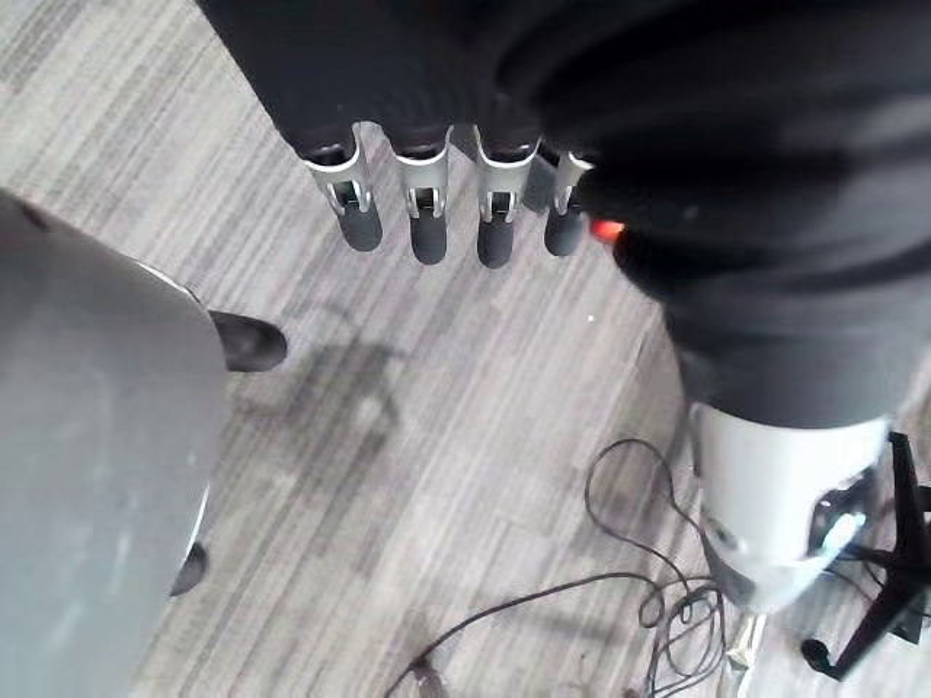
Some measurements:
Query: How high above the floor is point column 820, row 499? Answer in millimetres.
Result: 564 millimeters
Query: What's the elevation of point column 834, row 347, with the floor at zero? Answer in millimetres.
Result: 579 millimeters
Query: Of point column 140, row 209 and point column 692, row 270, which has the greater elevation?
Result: point column 692, row 270
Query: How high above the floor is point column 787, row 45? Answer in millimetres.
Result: 591 millimeters
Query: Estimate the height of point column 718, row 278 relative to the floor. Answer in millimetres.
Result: 574 millimeters
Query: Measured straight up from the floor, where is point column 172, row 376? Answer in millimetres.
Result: 436 millimeters
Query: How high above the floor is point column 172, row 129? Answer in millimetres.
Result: 0 millimeters
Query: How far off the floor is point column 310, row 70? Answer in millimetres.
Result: 541 millimeters
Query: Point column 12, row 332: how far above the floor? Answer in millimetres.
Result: 473 millimeters
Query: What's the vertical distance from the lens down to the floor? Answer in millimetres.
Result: 623 millimeters
